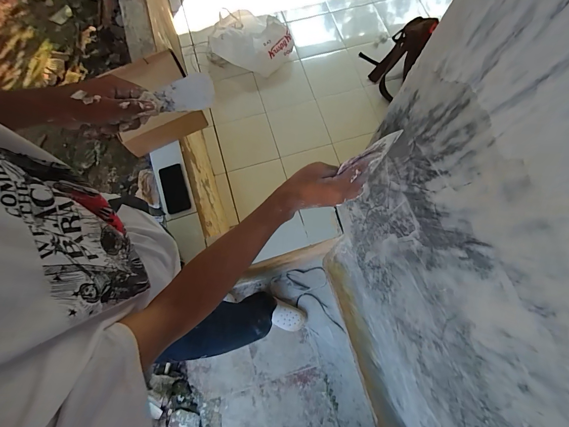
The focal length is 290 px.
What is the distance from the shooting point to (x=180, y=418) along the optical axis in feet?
4.603

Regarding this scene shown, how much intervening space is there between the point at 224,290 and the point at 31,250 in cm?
23.4

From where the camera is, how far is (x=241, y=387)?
131.9 cm

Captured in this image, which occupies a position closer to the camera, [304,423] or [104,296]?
[104,296]

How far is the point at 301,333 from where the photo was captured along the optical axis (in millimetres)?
1371

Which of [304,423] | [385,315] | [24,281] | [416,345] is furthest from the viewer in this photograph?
[304,423]

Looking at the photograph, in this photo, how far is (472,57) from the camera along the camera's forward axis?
0.283 metres

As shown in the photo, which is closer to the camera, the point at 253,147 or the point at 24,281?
the point at 24,281

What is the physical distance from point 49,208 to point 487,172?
1.470 ft

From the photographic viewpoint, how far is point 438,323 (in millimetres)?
491

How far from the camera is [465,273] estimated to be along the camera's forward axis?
383mm

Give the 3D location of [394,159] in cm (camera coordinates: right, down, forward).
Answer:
(18.4, -9.0, 48.4)

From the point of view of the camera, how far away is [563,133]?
0.726ft

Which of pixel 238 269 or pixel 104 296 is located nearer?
pixel 104 296

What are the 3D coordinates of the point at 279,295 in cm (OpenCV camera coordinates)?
(-2.5, 40.0, 142.4)

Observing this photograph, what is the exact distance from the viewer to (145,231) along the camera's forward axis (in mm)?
551

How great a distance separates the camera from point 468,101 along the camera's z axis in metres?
0.300

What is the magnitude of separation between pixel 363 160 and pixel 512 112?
0.196 m

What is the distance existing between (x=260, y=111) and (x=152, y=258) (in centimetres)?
135.4

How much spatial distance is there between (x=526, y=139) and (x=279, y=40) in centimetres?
169.0

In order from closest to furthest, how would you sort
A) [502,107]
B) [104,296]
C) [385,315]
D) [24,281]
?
[24,281] < [502,107] < [104,296] < [385,315]

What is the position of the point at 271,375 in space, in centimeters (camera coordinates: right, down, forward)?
(-5.9, 74.5, 134.0)

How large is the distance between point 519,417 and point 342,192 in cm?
36.3
